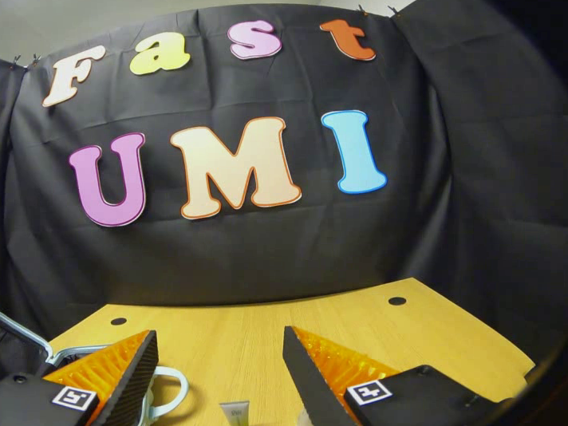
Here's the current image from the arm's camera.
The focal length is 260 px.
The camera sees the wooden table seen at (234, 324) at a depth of 65 cm.
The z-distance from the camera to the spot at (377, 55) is 82 cm.
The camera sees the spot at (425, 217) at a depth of 84 cm.
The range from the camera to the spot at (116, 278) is 69 cm.
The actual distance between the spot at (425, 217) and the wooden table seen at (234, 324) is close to 77 cm.
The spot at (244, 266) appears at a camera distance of 76 cm.
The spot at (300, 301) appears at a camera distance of 79 cm.
